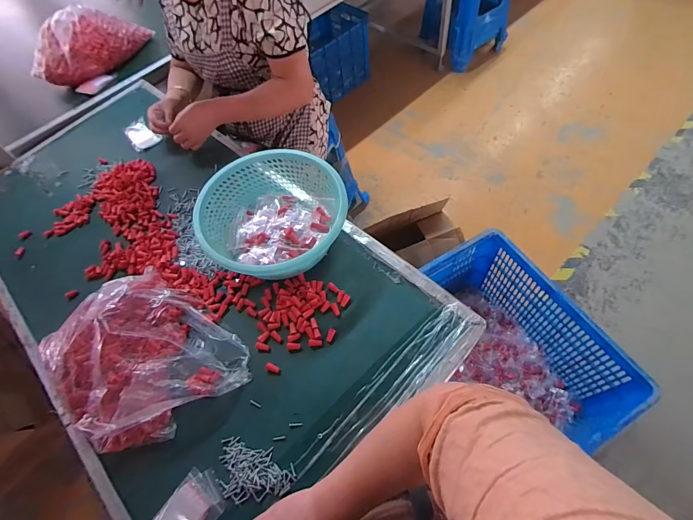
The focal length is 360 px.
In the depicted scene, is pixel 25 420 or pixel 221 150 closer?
pixel 221 150

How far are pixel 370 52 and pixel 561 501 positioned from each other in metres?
2.48

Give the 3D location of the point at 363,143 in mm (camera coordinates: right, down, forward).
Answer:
(92, -617, 1903)

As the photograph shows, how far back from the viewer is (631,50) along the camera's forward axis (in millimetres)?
2059

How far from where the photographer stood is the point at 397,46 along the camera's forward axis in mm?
2212

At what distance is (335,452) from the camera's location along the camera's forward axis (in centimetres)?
53.4

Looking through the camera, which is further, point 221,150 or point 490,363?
point 490,363

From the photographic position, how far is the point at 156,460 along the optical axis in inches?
22.15

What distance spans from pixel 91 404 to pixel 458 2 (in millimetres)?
2283

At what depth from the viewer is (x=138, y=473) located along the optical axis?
1.829 feet

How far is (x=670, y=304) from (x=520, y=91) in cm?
134.8

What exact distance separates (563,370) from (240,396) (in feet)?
3.58

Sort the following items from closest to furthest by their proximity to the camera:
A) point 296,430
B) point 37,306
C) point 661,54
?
point 296,430, point 37,306, point 661,54

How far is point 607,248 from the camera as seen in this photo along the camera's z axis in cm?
146.9

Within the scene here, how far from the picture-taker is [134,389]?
1.884 ft

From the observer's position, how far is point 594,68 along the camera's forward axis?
6.827 ft

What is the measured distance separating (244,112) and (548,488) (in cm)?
90.2

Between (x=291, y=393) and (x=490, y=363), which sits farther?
(x=490, y=363)

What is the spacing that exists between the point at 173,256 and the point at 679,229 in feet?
6.15

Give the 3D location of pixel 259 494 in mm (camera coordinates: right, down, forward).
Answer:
(-126, 338, 518)

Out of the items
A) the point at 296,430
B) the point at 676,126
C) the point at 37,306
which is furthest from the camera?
the point at 676,126

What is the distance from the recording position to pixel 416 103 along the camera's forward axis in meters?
1.98

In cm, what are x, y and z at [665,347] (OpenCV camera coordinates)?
(122.9, 33.7, 138.5)
